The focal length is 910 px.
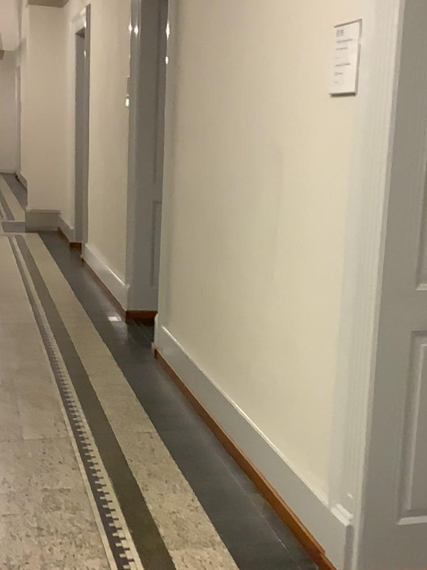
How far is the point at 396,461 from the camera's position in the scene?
108 inches

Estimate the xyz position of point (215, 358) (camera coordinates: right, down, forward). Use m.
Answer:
(0.01, 0.36, 4.49)

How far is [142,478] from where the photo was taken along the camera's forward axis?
364 cm

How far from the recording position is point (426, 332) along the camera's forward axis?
2.69 m

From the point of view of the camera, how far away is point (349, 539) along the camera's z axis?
2.81 m

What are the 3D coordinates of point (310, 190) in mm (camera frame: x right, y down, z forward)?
(342, -335, 3231)

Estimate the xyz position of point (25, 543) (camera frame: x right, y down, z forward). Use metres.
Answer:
(-0.63, 0.86, 3.06)

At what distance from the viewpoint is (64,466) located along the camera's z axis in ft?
12.3

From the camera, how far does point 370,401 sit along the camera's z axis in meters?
2.69

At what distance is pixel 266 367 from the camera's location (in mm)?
3673

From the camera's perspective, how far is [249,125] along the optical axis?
393 cm

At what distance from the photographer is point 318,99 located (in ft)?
10.3
